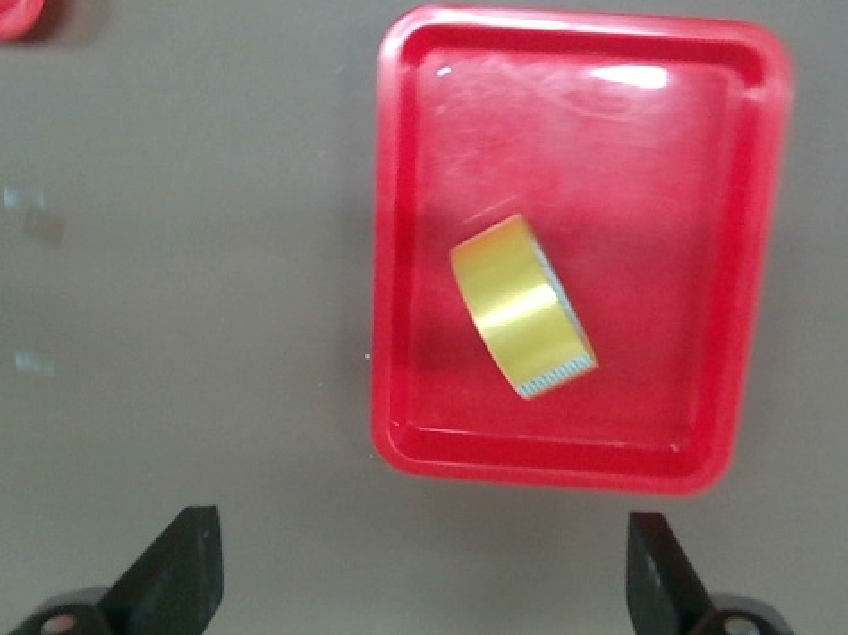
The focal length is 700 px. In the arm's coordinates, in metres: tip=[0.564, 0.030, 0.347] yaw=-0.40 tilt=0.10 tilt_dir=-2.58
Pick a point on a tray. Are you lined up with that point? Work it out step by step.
Tray: pixel (437, 165)
Spot straight below the gripper: (479, 291)
Offset right in the image ≈ -0.032 m
Offset up in the image ≈ 0.071 m
Image right, in the arm's axes = (cos(yaw), sin(yaw)) = (cos(-0.40), sin(-0.40)) = (0.921, -0.389)
Image up, in the arm's axes = (-sin(yaw), cos(yaw)) = (0.389, 0.921)
Move = offset right × image right + offset up × image up = -0.032 × (0.921, -0.389) + 0.071 × (0.389, 0.921) = (-0.002, 0.078) m
Goal = tip + move = (0.564, 0.030) + (-0.002, 0.078) = (0.562, 0.108) m
Distance to move = √((-0.002)² + 0.078²) = 0.078 m
Lined up (within 0.02 m)? 0.078 ≥ 0.02, so no
